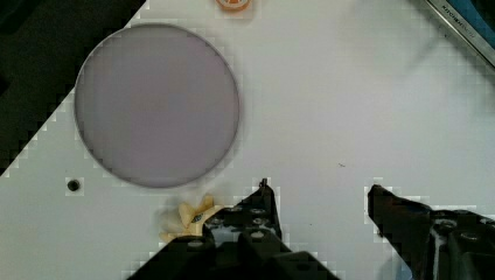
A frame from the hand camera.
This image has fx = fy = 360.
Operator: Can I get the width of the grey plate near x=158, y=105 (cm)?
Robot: 22.4 cm
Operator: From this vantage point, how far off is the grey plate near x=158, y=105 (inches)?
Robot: 19.8 in
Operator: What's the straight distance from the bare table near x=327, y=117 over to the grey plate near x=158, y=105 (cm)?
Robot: 24.1 cm
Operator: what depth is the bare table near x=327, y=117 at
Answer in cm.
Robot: 51.9 cm
